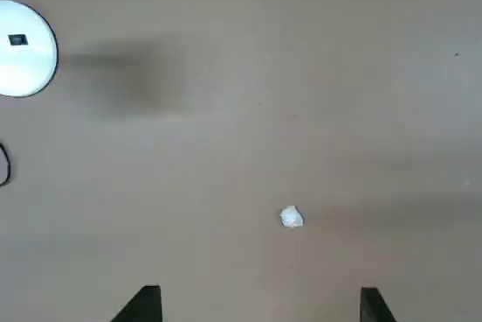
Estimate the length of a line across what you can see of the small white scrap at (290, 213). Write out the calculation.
Actual size ≈ 3.4 cm
Edges: (288, 205), (294, 227)
Size in the image = √((294 - 288)² + (227 - 205)²) = 23 px
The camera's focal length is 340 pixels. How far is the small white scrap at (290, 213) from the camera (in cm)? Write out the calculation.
Distance from the camera = focal length · actual size / size in the image = 340 · 3.4 / 23 = 50.3 cm
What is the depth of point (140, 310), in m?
0.12
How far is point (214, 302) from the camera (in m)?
0.57
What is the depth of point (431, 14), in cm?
48.4
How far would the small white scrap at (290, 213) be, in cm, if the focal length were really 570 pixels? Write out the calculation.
Distance from the camera = focal length · actual size / size in the image = 570 · 3.4 / 23 = 84.3 cm
